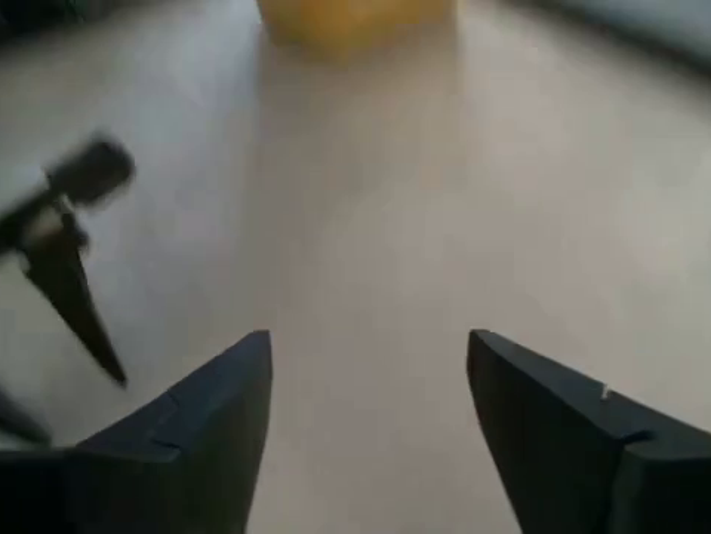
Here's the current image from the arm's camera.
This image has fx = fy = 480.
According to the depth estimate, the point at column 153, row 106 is 16.3 inches from the camera.
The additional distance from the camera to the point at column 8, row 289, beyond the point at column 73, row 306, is 3.4 inches.
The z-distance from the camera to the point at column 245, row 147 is 14.9 inches.
